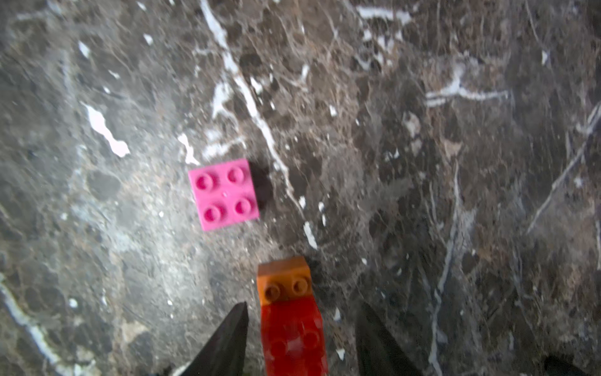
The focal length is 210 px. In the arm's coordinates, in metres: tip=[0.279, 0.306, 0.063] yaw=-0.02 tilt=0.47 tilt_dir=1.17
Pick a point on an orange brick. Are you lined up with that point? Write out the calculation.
Orange brick: at (282, 276)
Spot straight below the gripper: (290, 286)
Offset right in the image ≈ -0.004 m
Offset up in the image ≈ 0.006 m
Image right, in the arm's axes = (cos(yaw), sin(yaw)) = (cos(-0.02), sin(-0.02)) = (1.000, -0.020)
Image up, in the arm's axes = (-sin(yaw), cos(yaw)) = (0.020, 1.000)
Move = offset right × image right + offset up × image up = -0.004 × (1.000, -0.020) + 0.006 × (0.020, 1.000) = (-0.004, 0.006) m
Goal = tip + move = (0.279, 0.306) + (-0.004, 0.006) = (0.275, 0.312) m
Distance to move = √((-0.004)² + 0.006²) = 0.007 m
Lined up (within 0.02 m)? 0.007 < 0.02, so yes
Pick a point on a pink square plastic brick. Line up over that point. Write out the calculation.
Pink square plastic brick: at (222, 183)
Spot straight below the gripper: (290, 286)
Offset right in the image ≈ -0.037 m
Offset up in the image ≈ 0.055 m
Image right, in the arm's axes = (cos(yaw), sin(yaw)) = (cos(-0.02), sin(-0.02)) = (1.000, -0.020)
Image up, in the arm's axes = (-sin(yaw), cos(yaw)) = (0.020, 1.000)
Move = offset right × image right + offset up × image up = -0.037 × (1.000, -0.020) + 0.055 × (0.020, 1.000) = (-0.036, 0.056) m
Goal = tip + move = (0.279, 0.306) + (-0.036, 0.056) = (0.243, 0.362) m
Distance to move = √((-0.036)² + 0.056²) = 0.067 m
Lined up already (within 0.02 m)? 0.067 ≥ 0.02, so no
